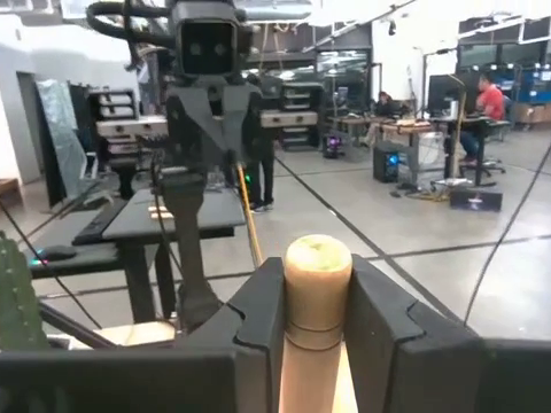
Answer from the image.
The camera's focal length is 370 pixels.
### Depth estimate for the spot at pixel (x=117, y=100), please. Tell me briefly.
Estimated at 28 cm.

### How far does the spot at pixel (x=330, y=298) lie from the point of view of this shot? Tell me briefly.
Somewhere near 9 cm.

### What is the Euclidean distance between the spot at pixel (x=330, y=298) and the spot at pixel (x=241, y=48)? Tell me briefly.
approx 26 cm

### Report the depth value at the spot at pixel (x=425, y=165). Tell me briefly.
Looks like 541 cm.

